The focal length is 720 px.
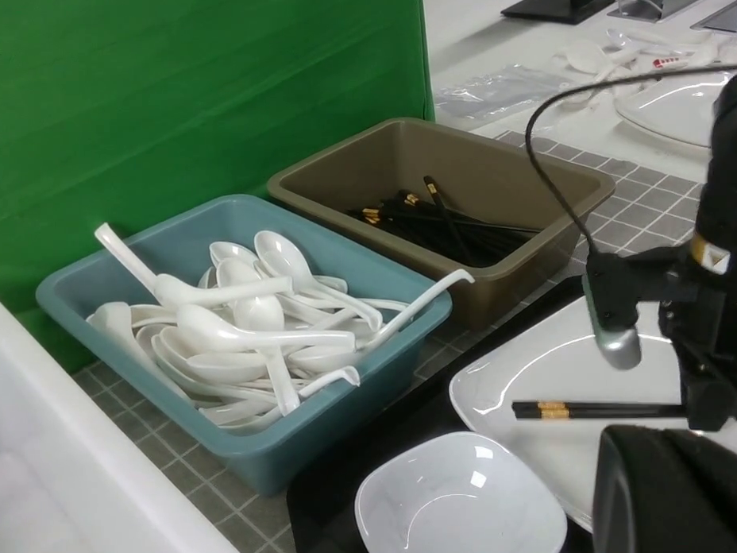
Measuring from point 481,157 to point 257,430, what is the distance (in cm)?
43.4

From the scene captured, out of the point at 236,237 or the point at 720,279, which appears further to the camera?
the point at 236,237

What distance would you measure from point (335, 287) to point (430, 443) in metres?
0.192

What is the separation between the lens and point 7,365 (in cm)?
48.2

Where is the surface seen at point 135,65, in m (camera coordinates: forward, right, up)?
(0.629, -0.200, 0.182)

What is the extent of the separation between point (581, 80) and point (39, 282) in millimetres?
868

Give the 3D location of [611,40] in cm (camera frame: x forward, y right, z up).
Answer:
(127.6, 43.1, 41.9)

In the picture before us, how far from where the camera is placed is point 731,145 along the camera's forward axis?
39.0 centimetres

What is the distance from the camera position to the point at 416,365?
635 mm

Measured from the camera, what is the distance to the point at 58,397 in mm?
430

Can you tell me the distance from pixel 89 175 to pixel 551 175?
453 millimetres

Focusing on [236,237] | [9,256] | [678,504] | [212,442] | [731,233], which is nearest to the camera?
[678,504]

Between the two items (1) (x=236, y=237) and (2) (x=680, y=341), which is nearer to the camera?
(2) (x=680, y=341)

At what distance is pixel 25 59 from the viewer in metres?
0.565

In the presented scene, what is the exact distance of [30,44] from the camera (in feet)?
1.849

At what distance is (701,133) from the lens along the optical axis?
37.03 inches

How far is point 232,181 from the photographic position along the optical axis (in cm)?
75.0

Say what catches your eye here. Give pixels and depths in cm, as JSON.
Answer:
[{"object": "small white dish", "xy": [460, 504], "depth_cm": 50.2}, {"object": "large square plate", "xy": [534, 374], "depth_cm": 60.2}, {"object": "black gold-banded chopsticks", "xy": [605, 408], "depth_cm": 56.3}]
